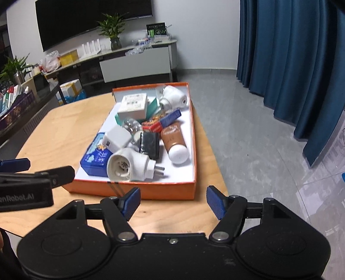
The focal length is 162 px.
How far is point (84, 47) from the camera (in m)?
1.317
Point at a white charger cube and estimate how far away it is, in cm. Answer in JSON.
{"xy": [116, 138], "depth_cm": 25.7}
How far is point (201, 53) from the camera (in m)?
1.531
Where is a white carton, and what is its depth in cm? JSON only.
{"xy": [132, 106], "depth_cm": 32.4}
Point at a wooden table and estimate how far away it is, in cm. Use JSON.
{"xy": [65, 129], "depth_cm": 40.7}
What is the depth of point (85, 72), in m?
1.322
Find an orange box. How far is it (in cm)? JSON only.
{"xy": [168, 191], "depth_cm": 21.4}
